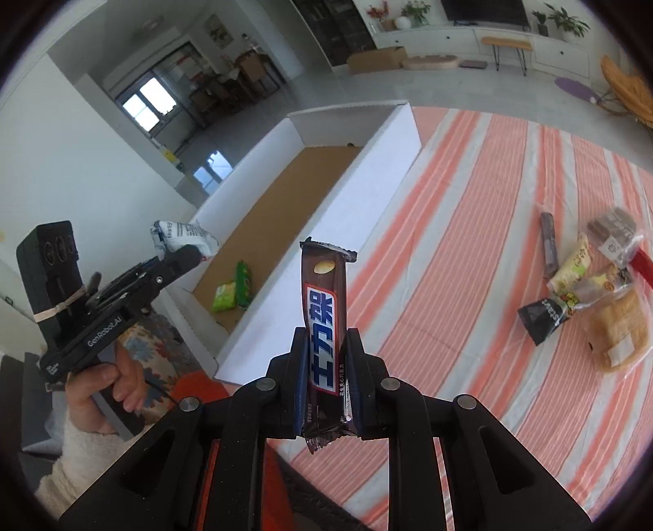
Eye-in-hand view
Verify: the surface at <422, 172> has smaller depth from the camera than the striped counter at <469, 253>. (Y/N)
N

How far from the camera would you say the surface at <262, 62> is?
Approximately 290.9 cm.

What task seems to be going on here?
Packing snacks into a box with hand-held grippers

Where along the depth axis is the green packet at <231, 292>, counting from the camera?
Approximately 41.5 cm.

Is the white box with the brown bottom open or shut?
The box is open at the top.

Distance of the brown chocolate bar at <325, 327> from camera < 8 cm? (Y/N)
N

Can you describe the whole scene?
In a bright room, a black gripper holds a brown wrapped snack bar over a table with a pink and white striped cloth. An open white box with a brown bottom sits on the table, with several packaged items lying to its right. A person at the left holds another gripper, and a white cabinet with plants stands in the background.

